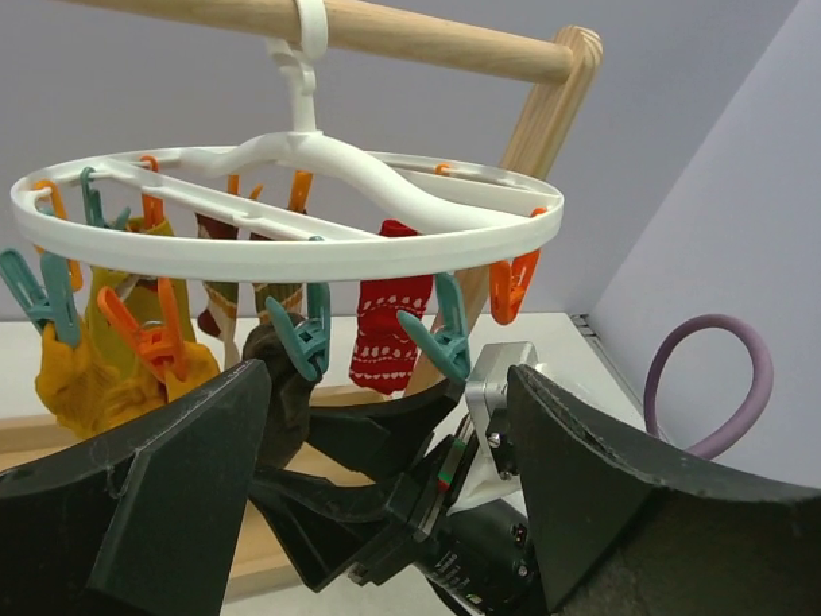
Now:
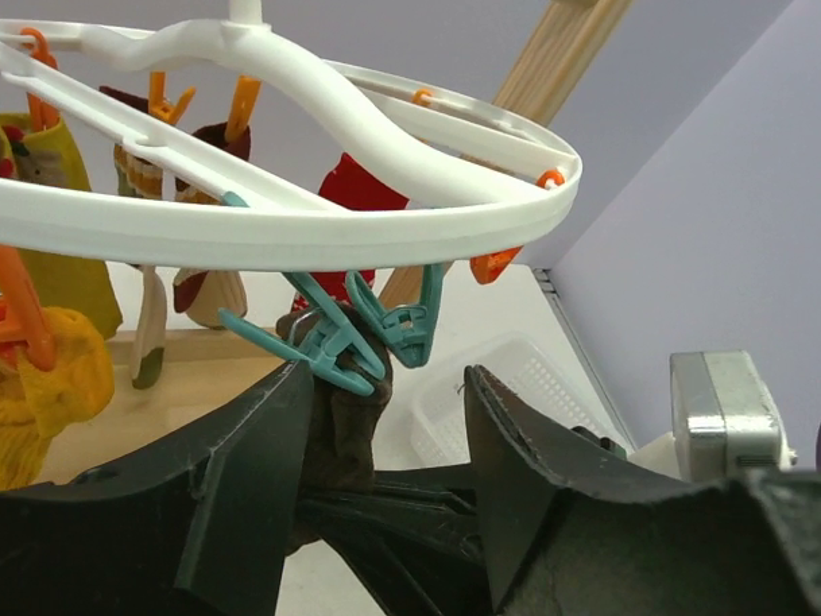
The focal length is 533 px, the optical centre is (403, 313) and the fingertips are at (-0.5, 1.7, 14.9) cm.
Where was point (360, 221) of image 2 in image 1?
[395, 243]
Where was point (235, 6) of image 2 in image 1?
[296, 120]
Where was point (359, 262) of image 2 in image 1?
[396, 271]
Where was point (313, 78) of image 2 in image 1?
[355, 162]
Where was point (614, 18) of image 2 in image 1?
[582, 88]
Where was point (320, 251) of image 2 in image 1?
[368, 265]
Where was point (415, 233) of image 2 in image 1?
[435, 249]
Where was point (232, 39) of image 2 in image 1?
[296, 144]
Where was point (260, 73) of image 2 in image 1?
[317, 164]
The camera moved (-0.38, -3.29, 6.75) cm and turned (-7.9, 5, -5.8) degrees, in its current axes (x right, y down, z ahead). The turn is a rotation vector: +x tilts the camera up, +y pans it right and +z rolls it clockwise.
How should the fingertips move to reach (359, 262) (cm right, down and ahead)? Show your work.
Same point in image 1: (396, 271)
Lens distortion: small
Without the rotation = (396, 271) rotated by (7.9, -5, 5.8) degrees = (357, 193)
Parallax in y = 193 − 262 = -69 px
Pixels from centre = 193 − 313 = -120 px
Depth = (focal length × move down − pixels from centre × move ahead) ÷ parallax = (533 × (-3.29) − (-120) × 6.75) ÷ (-69) = (-1753.57 − (-810)) ÷ (-69) = -943.57 ÷ (-69) = 13.7 cm
Right of the camera = (x − centre x) × depth ÷ focal length = (359 − 403) × 13.7 ÷ 533 = -1.1 cm
Down from the camera = (y − centre y) × depth ÷ focal length = (262 − 313) × 13.7 ÷ 533 = -1.3 cm
From the fingertips = (right, down, depth) − fingertips = (-1.1, -1.3, 13.7) − (-0.5, 1.7, 14.9) = (-0.6, -3.0, -1.2) cm
Would closing now pinch that exact spot? no
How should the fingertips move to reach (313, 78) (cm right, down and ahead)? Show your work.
Same point in image 1: (355, 162)
Lens distortion: small, but the parallax is too slight for a reliable depth
Estimated depth ≈ 20.8 cm
Right of the camera = (x − centre x) × depth ÷ focal length = (313 − 403) × 20.8 ÷ 533 = -3.5 cm
Down from the camera = (y − centre y) × depth ÷ focal length = (78 − 313) × 20.8 ÷ 533 = -9.2 cm
From the fingertips = (right, down, depth) − fingertips = (-3.5, -9.2, 20.8) − (-0.5, 1.7, 14.9) = (-3.0, -10.9, 5.9) cm
Would closing now pinch that exact spot? no
